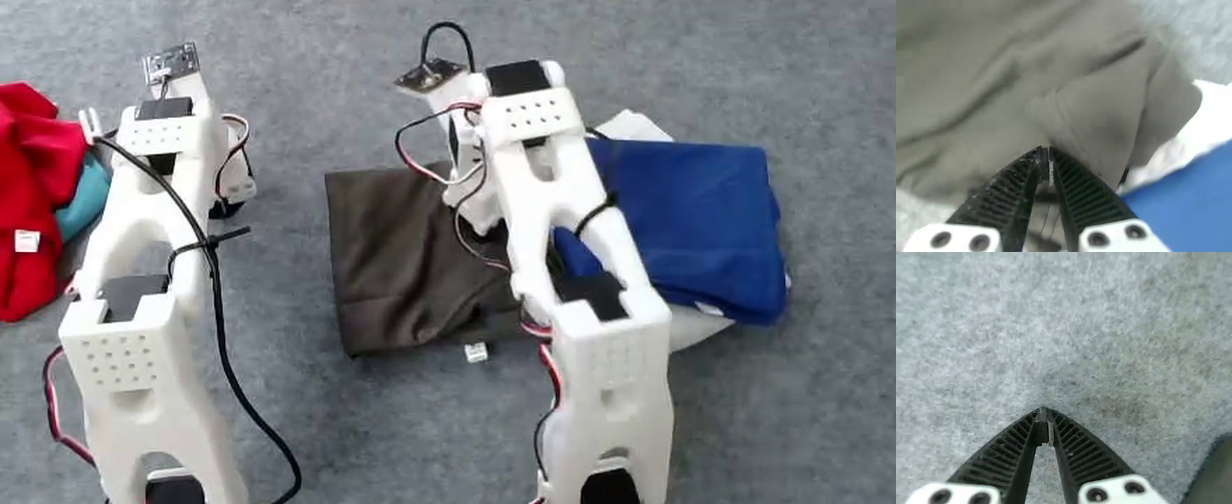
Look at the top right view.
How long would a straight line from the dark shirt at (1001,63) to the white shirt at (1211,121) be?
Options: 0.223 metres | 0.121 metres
0.121 metres

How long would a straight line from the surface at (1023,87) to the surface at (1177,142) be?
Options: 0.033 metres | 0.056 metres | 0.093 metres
0.093 metres

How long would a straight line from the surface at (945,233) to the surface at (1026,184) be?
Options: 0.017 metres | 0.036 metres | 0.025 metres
0.036 metres

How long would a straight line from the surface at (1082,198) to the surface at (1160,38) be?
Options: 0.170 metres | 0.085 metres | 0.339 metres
0.085 metres

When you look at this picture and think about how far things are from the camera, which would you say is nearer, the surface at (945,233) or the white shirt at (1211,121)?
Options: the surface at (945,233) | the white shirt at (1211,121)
the surface at (945,233)

